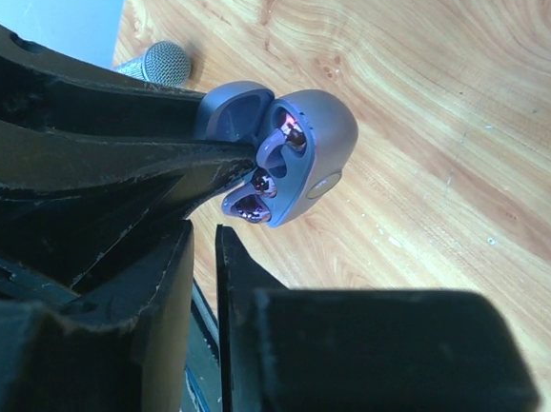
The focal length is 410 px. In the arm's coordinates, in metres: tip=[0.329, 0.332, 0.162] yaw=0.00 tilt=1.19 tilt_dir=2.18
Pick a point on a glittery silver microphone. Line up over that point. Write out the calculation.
Glittery silver microphone: at (160, 67)
Spot straight below the gripper: (203, 230)
Error right in the image ~ -0.249 m
Error up in the image ~ 0.131 m
Image right, in the arm's axes = (cos(yaw), sin(yaw)) = (cos(0.00), sin(0.00)) = (1.000, 0.000)
Image up, in the arm's axes = (-sin(yaw), cos(yaw)) = (0.000, 1.000)
Move = error right * image right + error up * image up = -0.249 * (1.000, 0.000) + 0.131 * (0.000, 1.000) = (-0.249, 0.131) m
Target = tip + move = (0.329, 0.332) + (-0.249, 0.131) = (0.080, 0.463) m
Distance to move = sqrt((-0.249)**2 + 0.131**2) = 0.281 m
Lined up before the move (within 0.02 m)? 0.281 >= 0.02, so no
